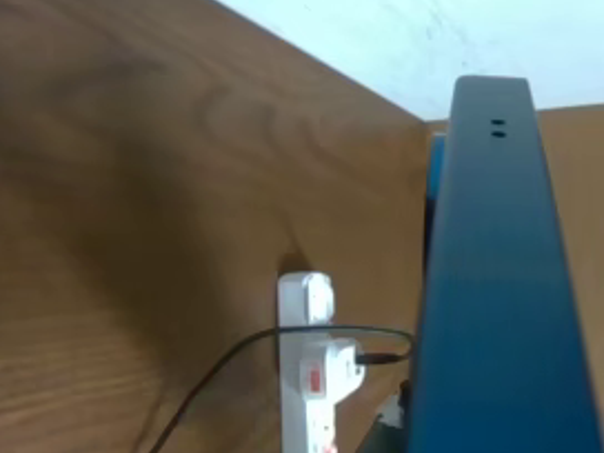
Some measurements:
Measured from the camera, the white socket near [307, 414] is 24.4 in away.
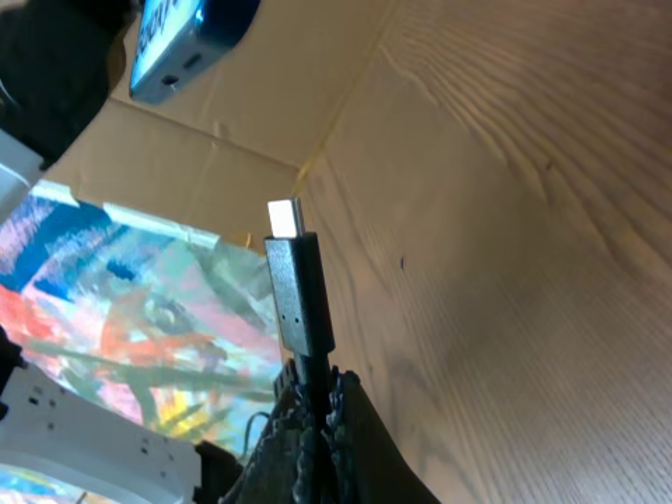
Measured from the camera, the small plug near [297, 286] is 3.4 in away.
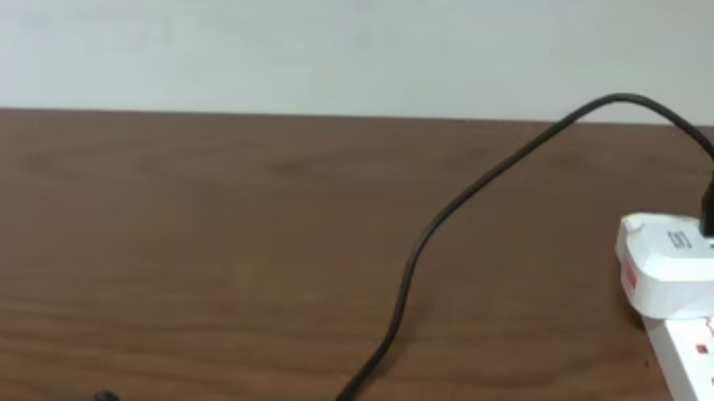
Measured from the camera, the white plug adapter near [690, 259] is 12.1 in away.
